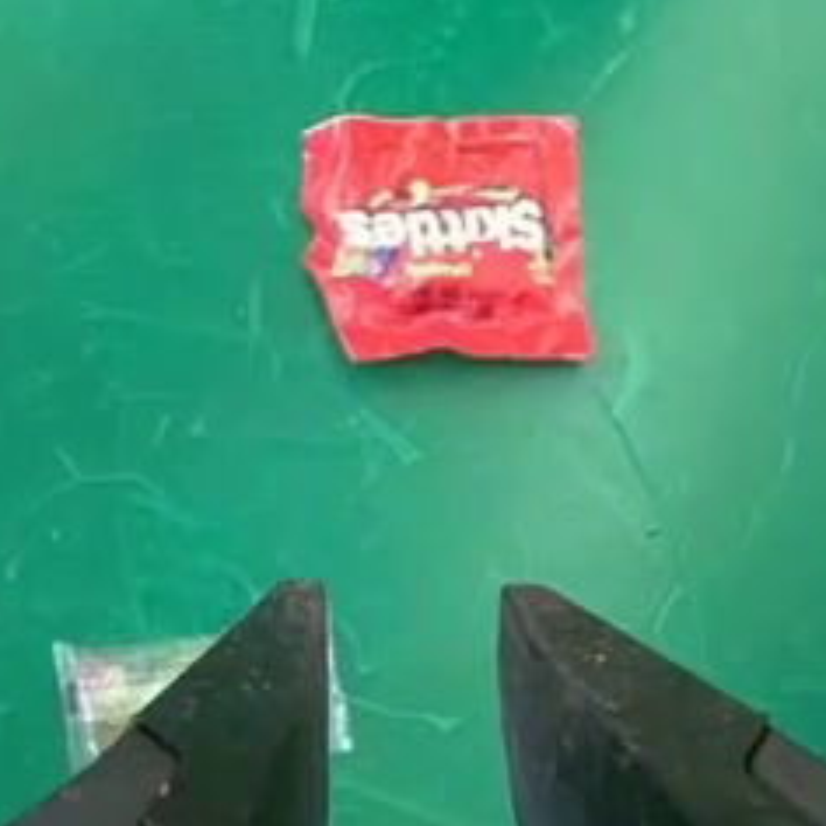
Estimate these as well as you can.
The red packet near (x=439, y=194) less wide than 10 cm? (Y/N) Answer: Y
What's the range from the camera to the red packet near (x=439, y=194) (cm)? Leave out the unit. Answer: 32
